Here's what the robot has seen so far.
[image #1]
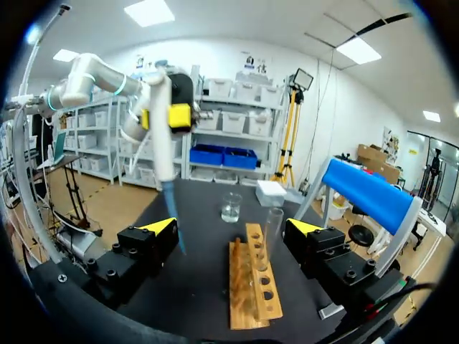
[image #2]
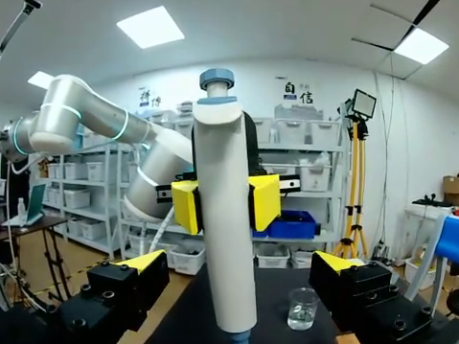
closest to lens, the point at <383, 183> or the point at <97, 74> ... the point at <383, 183>
